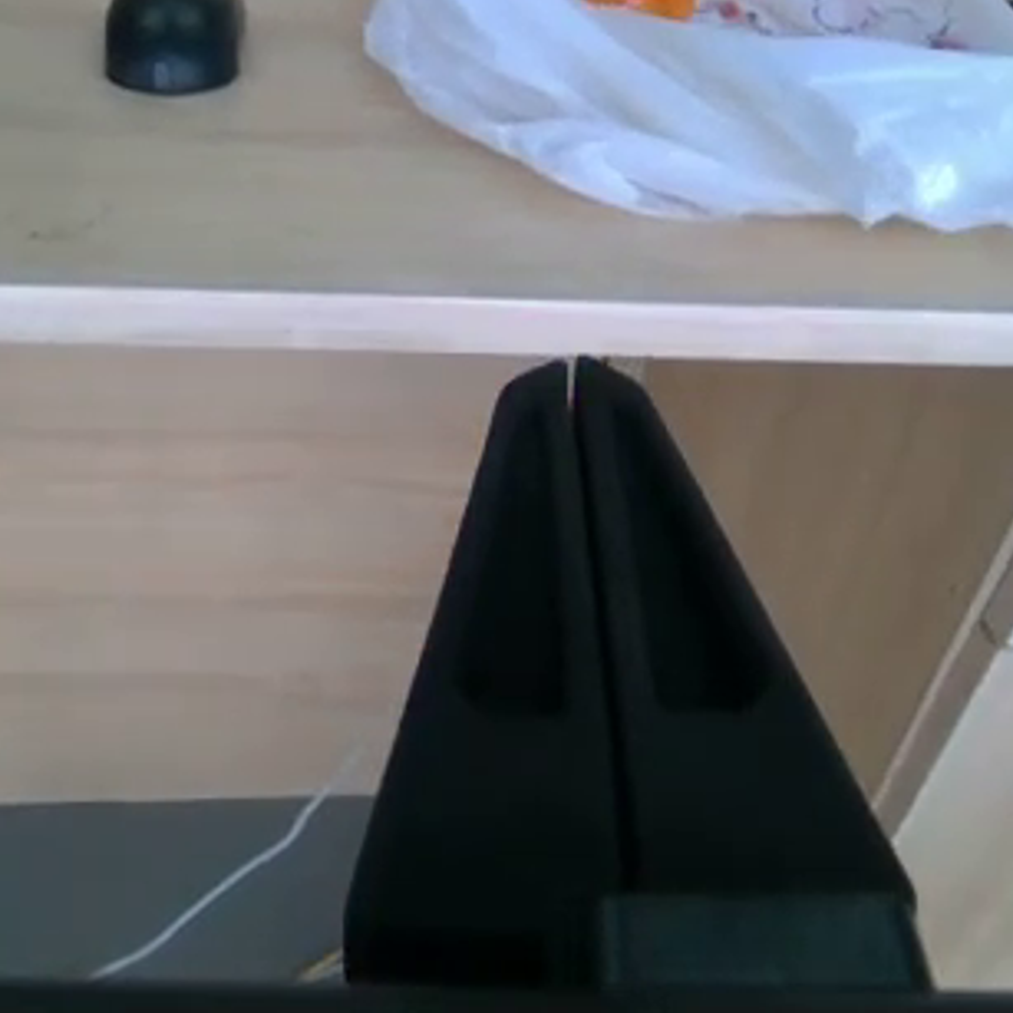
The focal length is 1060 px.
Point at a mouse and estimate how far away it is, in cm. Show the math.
Position in the image: (176, 11)
Endpoints: (107, 32), (242, 32)
Size in pixels = 242 - 107 = 135 px
True size ~ 5.1 cm
Depth = focal length * true size / size in pixels = 1060 * 5.1 / 135 = 40.0 cm
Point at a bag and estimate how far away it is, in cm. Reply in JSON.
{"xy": [859, 94], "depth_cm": 26.8}
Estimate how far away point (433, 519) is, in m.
0.99
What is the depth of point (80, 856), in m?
1.14
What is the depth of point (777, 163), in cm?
31.9
